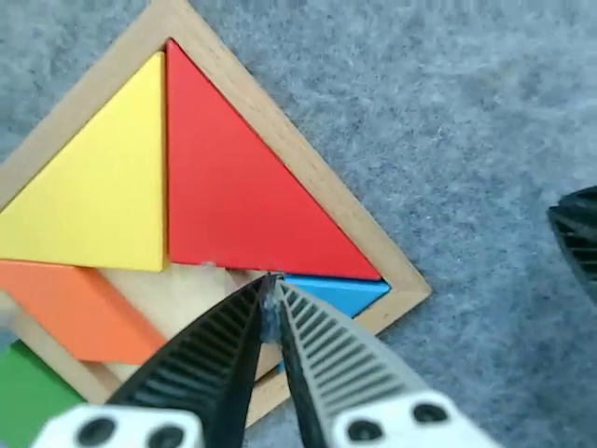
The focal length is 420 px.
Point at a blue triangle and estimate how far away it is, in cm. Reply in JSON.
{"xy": [336, 291], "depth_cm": 13.5}
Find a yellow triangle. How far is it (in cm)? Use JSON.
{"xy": [103, 196], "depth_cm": 13.3}
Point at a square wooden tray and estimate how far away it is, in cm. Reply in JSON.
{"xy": [280, 140], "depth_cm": 12.6}
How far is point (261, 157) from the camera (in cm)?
12.7
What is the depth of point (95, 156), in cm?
13.0
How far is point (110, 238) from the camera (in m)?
0.14
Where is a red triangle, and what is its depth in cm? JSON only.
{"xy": [233, 196], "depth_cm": 13.0}
